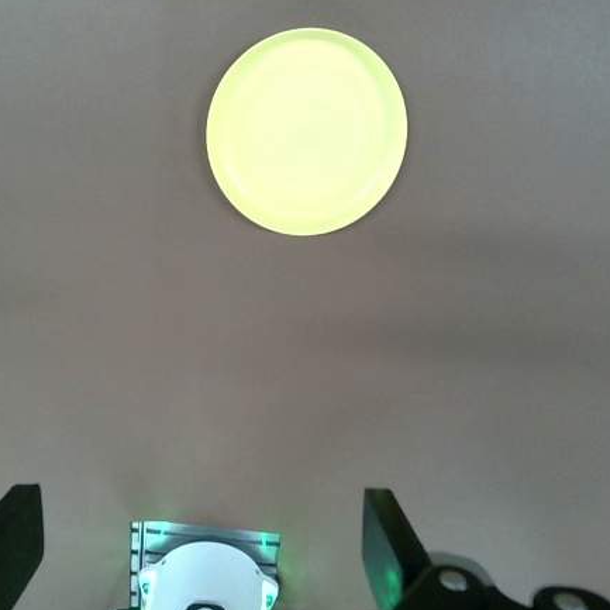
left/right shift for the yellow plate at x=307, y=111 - 7.3 cm right
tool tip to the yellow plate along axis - 36.9 cm
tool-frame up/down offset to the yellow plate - 19.7 cm up
